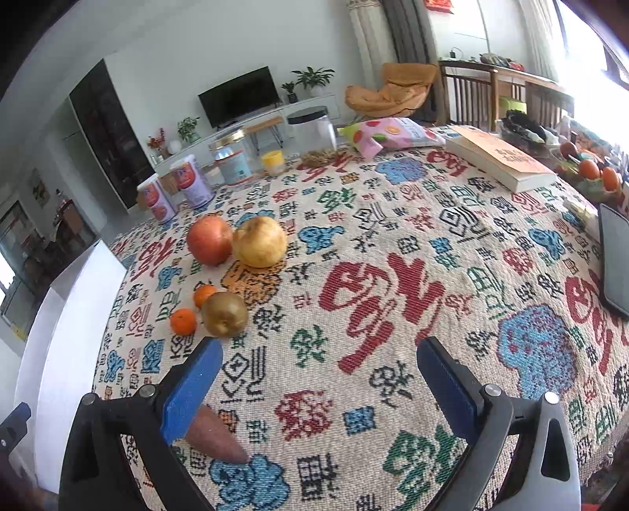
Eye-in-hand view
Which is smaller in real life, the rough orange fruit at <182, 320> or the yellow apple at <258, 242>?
the rough orange fruit
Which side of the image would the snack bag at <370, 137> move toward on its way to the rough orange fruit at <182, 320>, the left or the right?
left
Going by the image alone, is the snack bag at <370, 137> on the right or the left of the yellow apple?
right
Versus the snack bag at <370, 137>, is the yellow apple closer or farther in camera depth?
closer
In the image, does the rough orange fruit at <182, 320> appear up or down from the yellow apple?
down
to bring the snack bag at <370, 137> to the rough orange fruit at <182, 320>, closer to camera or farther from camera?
closer
